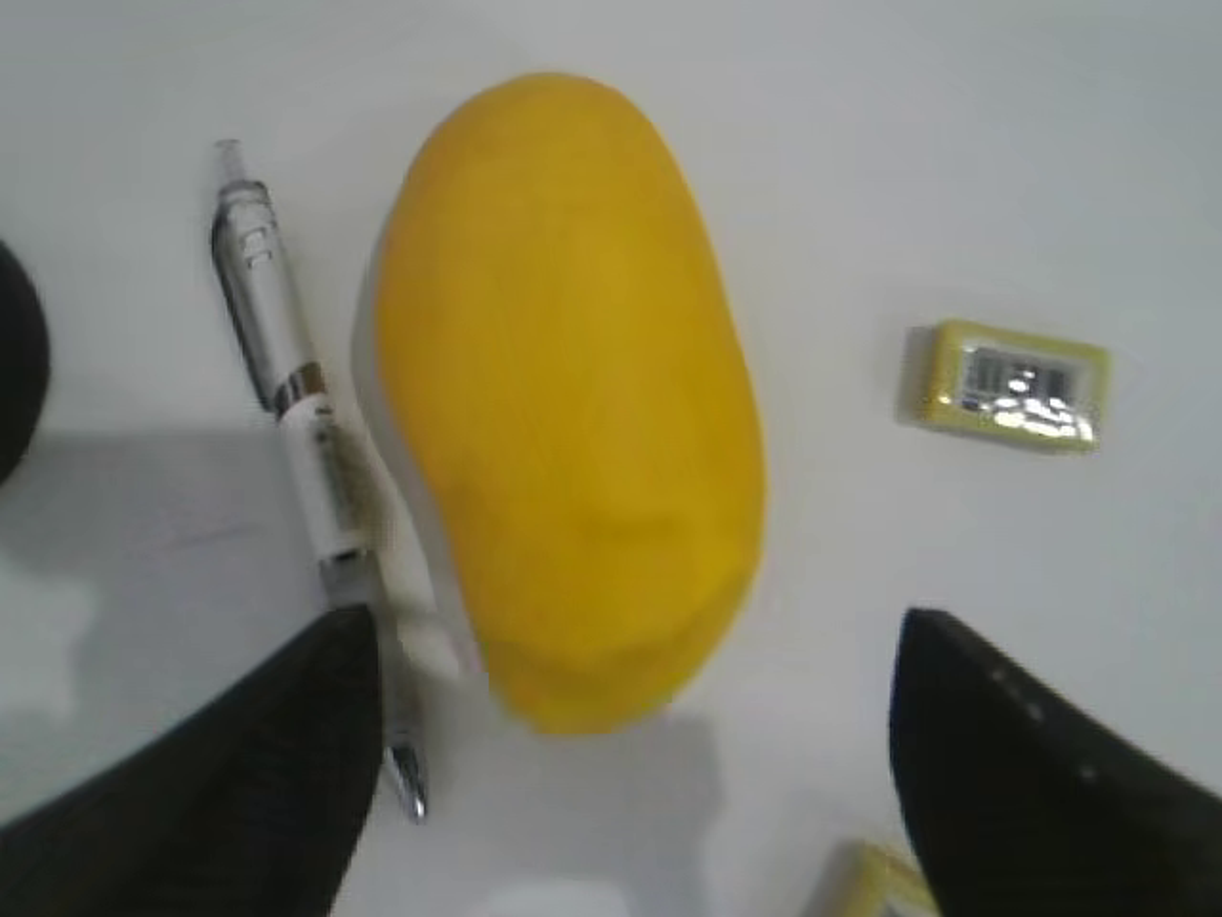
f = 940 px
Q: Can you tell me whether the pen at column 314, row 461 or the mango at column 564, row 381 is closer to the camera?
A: The closer one is the mango.
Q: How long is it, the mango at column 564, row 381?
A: Looks like 4.6 in.
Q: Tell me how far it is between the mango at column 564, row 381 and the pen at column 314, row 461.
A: About 2.6 in, straight-line.
